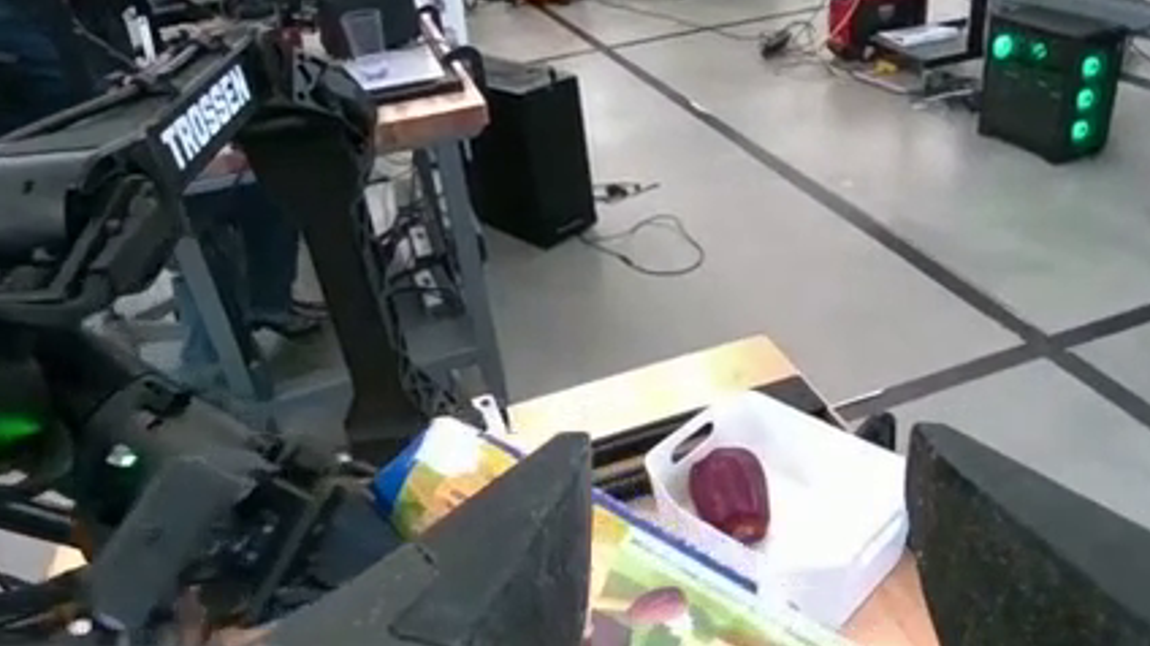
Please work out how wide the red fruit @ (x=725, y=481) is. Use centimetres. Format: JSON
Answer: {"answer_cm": 6.0}
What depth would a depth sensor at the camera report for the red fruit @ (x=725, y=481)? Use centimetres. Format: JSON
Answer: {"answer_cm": 73.0}
